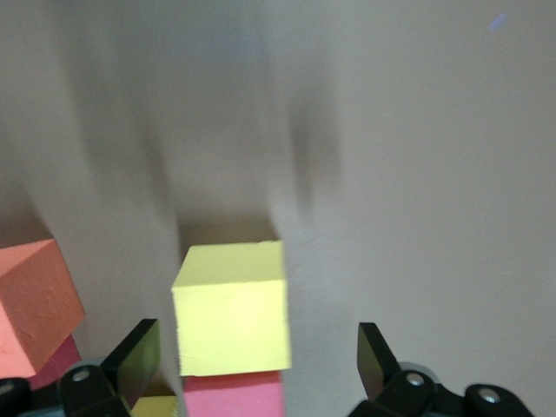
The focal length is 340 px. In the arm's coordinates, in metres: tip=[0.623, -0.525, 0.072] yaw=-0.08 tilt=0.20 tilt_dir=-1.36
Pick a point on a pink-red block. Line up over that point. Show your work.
Pink-red block: pixel (41, 308)
Going straight down, the gripper lands at: (259, 318)
Error right in the picture ≈ -0.135 m
Error up in the picture ≈ -0.006 m, ignoring height (the point only appears above the landing spot because of the viewpoint)
Picture right, in the arm's axes = (cos(yaw), sin(yaw)) = (cos(-0.08), sin(-0.08)) = (0.997, -0.080)
Picture up, in the arm's axes = (-sin(yaw), cos(yaw)) = (0.080, 0.997)
Move = error right × picture right + error up × picture up = -0.135 × (0.997, -0.080) + (-0.006) × (0.080, 0.997) = (-0.135, 0.005) m
Goal = tip + move = (0.623, -0.525) + (-0.135, 0.005) = (0.488, -0.520) m
Distance to move = √((-0.135)² + 0.005²) = 0.135 m
Lined up before moving (within 0.02 m)? 0.135 ≥ 0.02, so no
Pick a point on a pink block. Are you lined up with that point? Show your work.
Pink block: pixel (244, 394)
Going straight down, the gripper lands at: (259, 318)
Error right in the picture ≈ -0.012 m
Error up in the picture ≈ -0.053 m
Picture right, in the arm's axes = (cos(yaw), sin(yaw)) = (cos(-0.08), sin(-0.08)) = (0.997, -0.080)
Picture up, in the arm's axes = (-sin(yaw), cos(yaw)) = (0.080, 0.997)
Move = error right × picture right + error up × picture up = -0.012 × (0.997, -0.080) + (-0.053) × (0.080, 0.997) = (-0.016, -0.052) m
Goal = tip + move = (0.623, -0.525) + (-0.016, -0.052) = (0.607, -0.577) m
Distance to move = √((-0.016)² + (-0.052)²) = 0.054 m
Lined up (within 0.02 m)? 0.054 ≥ 0.02, so no
